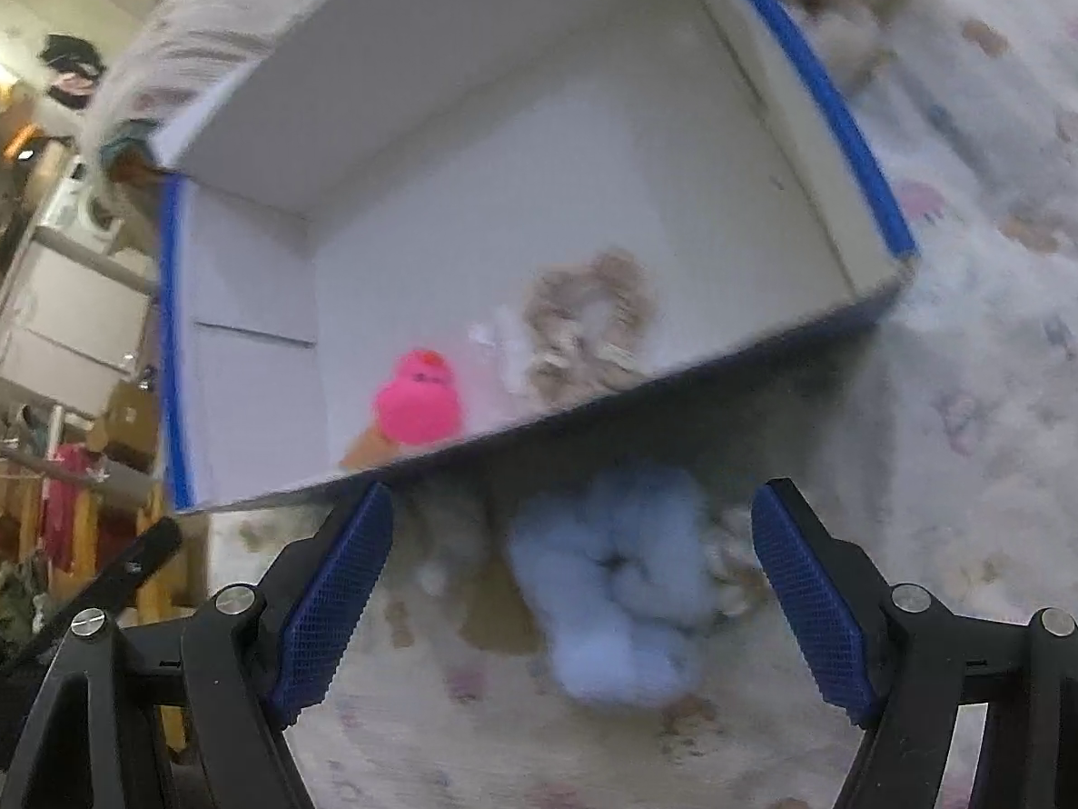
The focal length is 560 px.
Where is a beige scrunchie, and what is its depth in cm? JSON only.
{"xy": [572, 368], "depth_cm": 24.3}
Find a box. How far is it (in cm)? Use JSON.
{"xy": [562, 73], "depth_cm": 29.5}
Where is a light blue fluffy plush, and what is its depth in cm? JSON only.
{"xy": [608, 565], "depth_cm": 16.3}
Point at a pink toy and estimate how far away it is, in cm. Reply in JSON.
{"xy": [416, 409], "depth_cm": 27.0}
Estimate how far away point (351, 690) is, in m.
0.260
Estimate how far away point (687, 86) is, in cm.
25.8
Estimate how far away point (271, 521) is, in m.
0.350
